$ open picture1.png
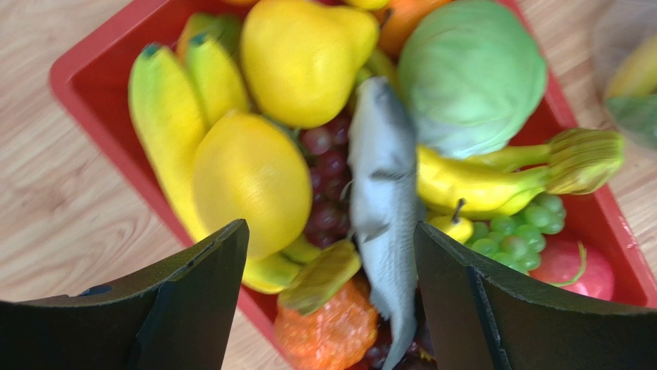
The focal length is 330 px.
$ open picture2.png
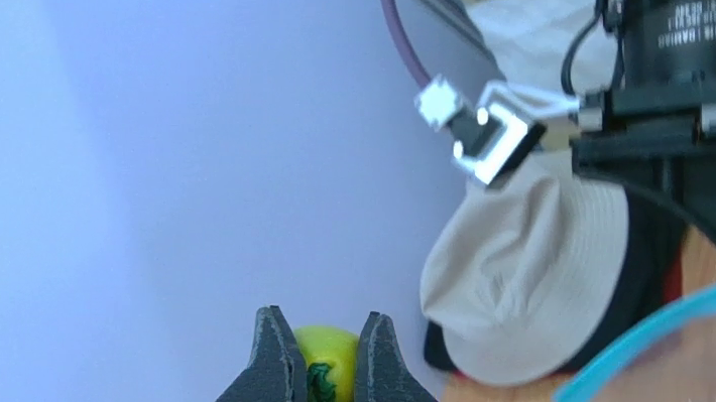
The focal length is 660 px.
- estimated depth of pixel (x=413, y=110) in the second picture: 87.9 cm
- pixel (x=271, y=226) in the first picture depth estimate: 18.5 cm
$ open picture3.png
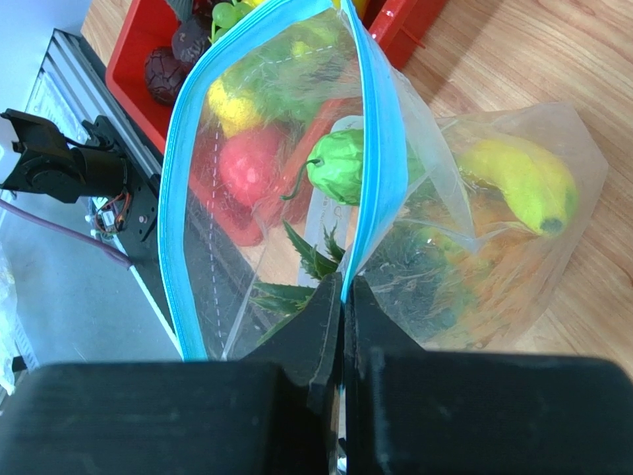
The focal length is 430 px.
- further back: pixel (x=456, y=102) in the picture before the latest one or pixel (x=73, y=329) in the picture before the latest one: pixel (x=73, y=329) in the picture before the latest one
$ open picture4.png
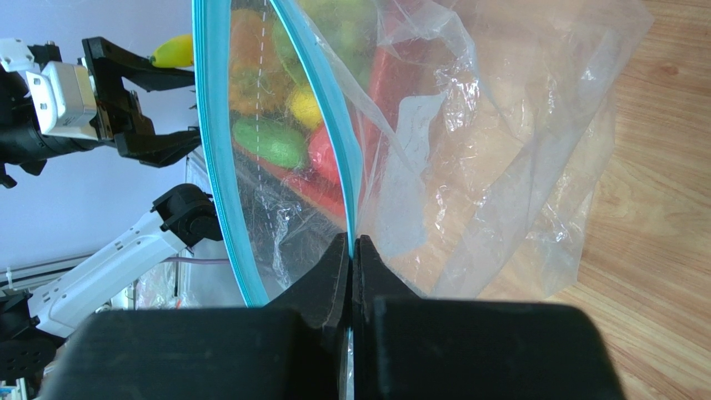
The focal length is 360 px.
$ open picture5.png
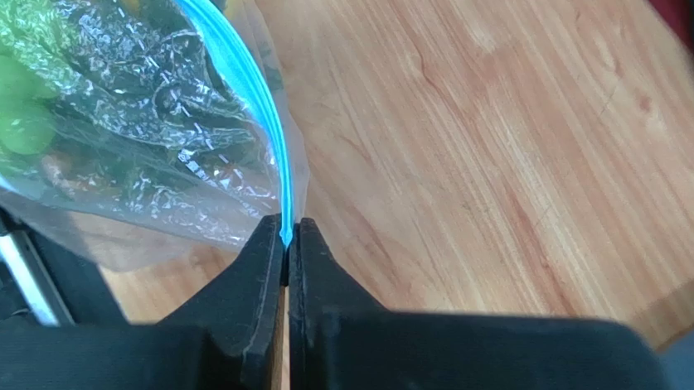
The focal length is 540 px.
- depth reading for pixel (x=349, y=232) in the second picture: 78.0 cm
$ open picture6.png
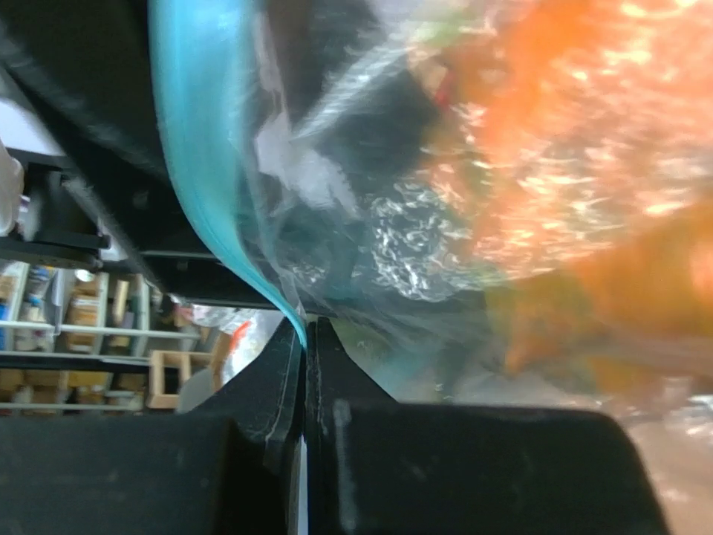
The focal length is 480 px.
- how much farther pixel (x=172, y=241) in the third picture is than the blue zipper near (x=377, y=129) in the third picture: 9.6 cm
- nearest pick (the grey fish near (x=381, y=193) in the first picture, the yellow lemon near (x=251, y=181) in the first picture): the yellow lemon
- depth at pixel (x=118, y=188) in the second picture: 63.9 cm
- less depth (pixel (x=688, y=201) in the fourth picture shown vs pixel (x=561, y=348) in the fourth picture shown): pixel (x=561, y=348) in the fourth picture shown
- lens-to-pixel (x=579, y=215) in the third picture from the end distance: 27.5 cm
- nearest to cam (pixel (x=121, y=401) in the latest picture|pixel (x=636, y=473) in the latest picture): pixel (x=636, y=473) in the latest picture
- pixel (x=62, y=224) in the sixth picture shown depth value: 39.5 cm
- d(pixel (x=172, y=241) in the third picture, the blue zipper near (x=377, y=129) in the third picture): 13.3 cm
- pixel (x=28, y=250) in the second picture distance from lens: 58.0 cm
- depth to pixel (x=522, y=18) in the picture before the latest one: 36.8 cm
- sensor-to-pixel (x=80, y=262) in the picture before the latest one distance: 33.7 cm
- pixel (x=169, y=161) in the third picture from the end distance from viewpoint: 42.0 cm
